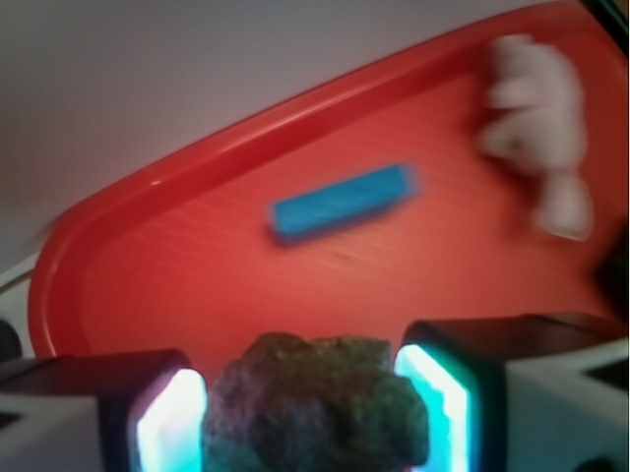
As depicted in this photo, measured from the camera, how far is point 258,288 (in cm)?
19.4

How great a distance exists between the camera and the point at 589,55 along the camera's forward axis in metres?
0.20

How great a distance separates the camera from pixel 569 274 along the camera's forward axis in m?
0.19

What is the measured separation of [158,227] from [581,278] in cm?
26.6

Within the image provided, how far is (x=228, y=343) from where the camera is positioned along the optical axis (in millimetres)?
190

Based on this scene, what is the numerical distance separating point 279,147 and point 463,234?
125mm

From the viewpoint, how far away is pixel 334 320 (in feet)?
0.63

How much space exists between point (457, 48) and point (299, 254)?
0.536 feet

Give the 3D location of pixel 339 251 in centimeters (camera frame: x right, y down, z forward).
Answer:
(2.4, 0.6, 19.6)

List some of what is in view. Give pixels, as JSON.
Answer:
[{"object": "rock", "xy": [320, 403]}]

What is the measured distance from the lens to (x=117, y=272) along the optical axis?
19.6cm

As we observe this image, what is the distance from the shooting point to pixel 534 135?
0.18 meters

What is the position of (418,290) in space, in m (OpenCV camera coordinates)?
(0.071, 0.030, 0.193)

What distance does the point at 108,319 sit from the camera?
19.3 cm

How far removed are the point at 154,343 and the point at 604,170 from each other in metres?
0.31
